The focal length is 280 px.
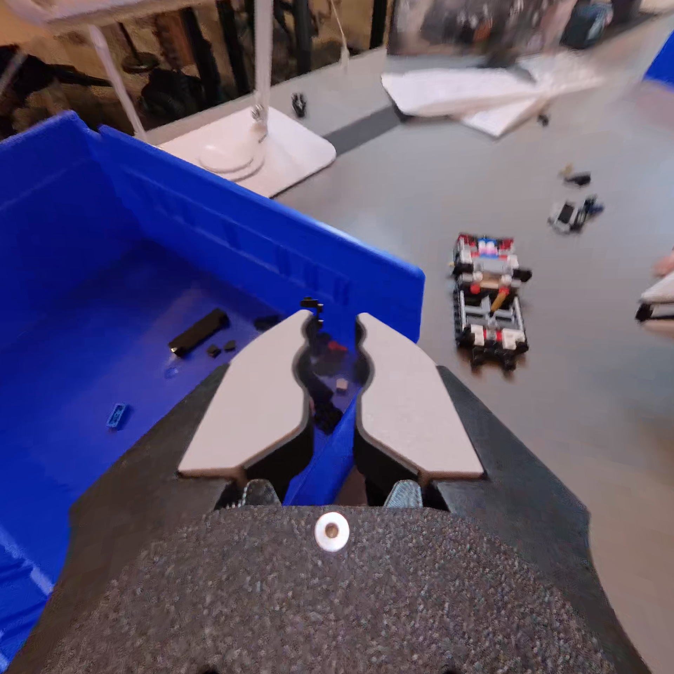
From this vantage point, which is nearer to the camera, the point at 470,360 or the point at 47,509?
the point at 47,509

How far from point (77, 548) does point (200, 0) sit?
0.323m

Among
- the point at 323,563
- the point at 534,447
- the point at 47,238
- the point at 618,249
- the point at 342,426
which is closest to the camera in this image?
the point at 323,563

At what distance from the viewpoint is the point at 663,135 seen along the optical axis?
0.374 metres

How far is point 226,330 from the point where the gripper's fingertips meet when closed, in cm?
13.2

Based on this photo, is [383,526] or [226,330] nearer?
[383,526]

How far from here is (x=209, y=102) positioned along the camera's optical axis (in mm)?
1595

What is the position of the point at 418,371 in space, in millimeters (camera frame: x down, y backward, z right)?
(11, -92, 27)

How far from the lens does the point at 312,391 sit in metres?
0.211

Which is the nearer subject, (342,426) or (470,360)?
(342,426)

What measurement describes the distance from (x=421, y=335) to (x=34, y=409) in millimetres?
300

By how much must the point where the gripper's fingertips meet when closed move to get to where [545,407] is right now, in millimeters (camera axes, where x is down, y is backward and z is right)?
(62, -68, 157)

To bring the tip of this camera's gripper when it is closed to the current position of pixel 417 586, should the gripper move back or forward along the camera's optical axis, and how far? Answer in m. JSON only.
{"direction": "back", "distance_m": 0.100}

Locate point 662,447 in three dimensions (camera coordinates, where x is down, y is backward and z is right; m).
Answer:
(0.078, -0.199, 0.229)

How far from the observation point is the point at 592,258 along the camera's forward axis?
27.7 cm

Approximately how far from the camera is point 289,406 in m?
0.078

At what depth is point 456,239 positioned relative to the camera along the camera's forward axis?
0.288 meters

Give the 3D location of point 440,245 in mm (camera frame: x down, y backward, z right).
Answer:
(-92, -285, 104)

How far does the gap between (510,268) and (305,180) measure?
240 millimetres

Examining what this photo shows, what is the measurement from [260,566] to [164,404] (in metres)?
0.202

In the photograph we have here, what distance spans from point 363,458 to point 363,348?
4.0 cm

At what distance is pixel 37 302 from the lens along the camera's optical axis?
23.6 centimetres

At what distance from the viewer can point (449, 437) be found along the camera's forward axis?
0.070 metres

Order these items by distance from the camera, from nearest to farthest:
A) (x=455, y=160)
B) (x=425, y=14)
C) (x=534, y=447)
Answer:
(x=534, y=447)
(x=455, y=160)
(x=425, y=14)

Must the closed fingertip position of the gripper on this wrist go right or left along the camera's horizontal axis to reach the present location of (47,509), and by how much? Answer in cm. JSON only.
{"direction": "left", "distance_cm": 16.3}

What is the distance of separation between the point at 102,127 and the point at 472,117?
420 mm

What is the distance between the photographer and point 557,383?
8.67 inches
